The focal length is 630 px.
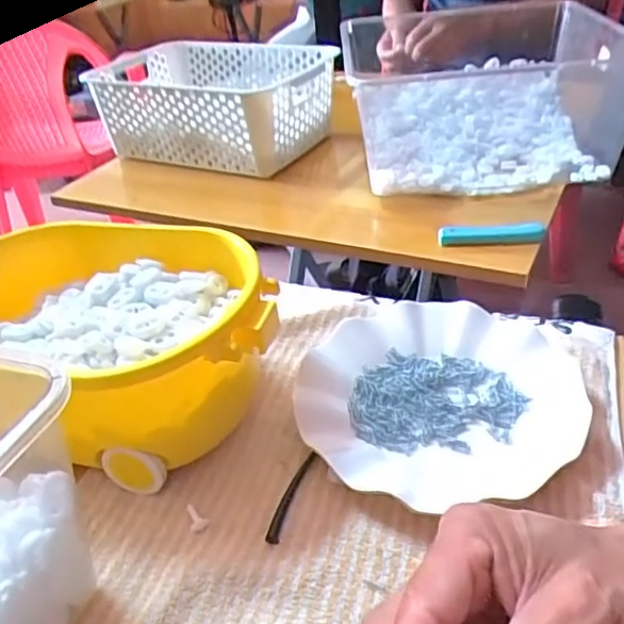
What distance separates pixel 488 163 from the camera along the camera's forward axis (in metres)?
0.75

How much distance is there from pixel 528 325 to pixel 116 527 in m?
0.32

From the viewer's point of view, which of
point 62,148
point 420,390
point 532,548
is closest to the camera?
point 532,548

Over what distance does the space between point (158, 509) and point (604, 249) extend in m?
1.27

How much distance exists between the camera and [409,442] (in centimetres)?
39.9

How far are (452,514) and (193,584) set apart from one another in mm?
160

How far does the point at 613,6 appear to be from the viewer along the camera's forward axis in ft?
4.96

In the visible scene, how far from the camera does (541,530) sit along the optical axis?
0.778 feet

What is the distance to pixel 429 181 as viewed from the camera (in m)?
0.69

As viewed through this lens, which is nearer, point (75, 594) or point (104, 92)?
point (75, 594)

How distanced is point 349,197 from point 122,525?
1.493 feet

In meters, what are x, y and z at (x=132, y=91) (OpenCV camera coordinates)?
(-0.223, -0.275, 0.777)

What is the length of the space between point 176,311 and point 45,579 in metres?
0.18

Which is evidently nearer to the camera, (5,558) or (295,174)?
(5,558)

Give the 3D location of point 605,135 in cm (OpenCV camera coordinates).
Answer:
(34.1, -20.5, 72.7)

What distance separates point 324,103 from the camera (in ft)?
2.71

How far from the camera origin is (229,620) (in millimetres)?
320

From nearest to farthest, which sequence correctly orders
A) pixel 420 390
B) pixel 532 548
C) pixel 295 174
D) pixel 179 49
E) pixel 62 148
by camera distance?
pixel 532 548 < pixel 420 390 < pixel 295 174 < pixel 179 49 < pixel 62 148

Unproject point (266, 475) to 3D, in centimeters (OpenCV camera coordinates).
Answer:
(-2.9, 10.4, 39.6)

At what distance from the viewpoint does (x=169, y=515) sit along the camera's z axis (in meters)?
0.38

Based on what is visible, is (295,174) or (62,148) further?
(62,148)

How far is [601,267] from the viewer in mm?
1383

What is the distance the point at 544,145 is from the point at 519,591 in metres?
0.65
